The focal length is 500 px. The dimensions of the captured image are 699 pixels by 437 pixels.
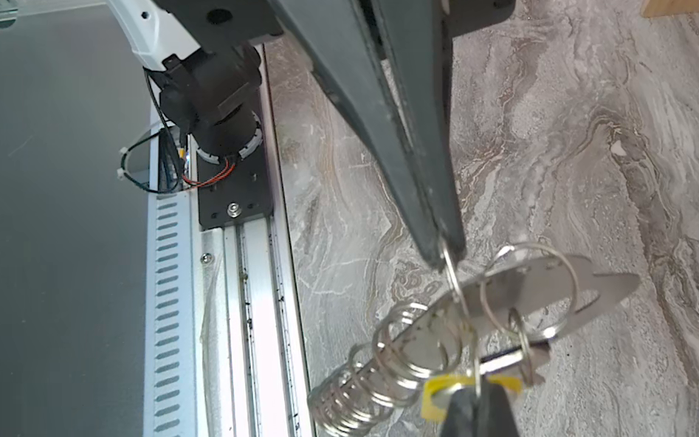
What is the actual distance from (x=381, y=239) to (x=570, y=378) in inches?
8.79

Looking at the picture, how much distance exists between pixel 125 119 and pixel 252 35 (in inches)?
21.02

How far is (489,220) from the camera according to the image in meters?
0.529

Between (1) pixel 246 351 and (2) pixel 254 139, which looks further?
(2) pixel 254 139

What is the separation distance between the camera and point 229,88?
50.1 cm

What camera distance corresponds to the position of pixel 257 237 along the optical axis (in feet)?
1.831

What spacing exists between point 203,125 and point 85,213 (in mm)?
158

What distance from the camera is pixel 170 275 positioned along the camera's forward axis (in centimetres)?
55.2

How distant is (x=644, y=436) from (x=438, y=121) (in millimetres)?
445

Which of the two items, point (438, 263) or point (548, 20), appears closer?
point (438, 263)

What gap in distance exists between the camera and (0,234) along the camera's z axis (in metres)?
0.594

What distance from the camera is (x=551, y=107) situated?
22.86 inches

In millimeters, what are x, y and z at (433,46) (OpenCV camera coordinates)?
(19, -36, 107)

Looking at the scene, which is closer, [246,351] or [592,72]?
[246,351]

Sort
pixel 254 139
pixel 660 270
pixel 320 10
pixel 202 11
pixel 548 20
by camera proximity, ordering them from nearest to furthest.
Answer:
pixel 320 10 → pixel 202 11 → pixel 660 270 → pixel 254 139 → pixel 548 20

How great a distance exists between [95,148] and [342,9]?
585 mm

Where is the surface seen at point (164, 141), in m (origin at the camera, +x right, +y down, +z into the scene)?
(-0.196, -0.087, 0.621)

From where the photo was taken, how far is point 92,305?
0.550 metres

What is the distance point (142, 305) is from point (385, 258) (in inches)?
8.80

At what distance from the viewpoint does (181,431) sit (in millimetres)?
490

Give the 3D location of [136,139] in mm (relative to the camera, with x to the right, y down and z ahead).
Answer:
(-227, -89, 629)

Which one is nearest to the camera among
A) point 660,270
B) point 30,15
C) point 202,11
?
point 202,11

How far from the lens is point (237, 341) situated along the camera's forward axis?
0.516m
